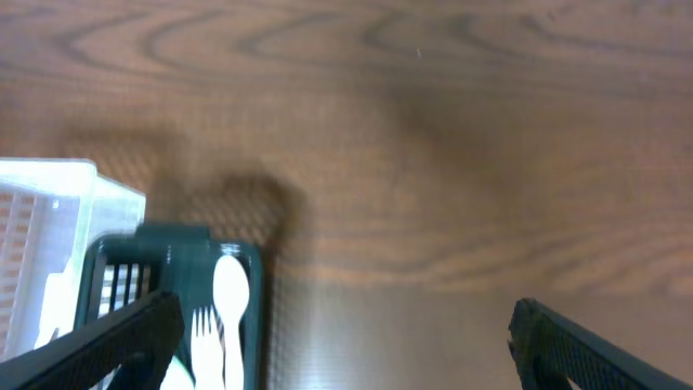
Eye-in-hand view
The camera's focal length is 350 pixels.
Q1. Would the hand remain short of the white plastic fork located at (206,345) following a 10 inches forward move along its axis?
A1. nope

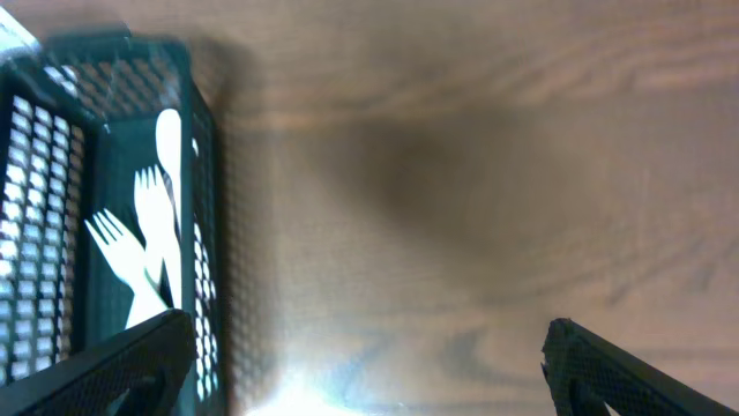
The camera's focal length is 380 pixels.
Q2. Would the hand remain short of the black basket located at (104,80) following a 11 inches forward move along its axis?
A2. nope

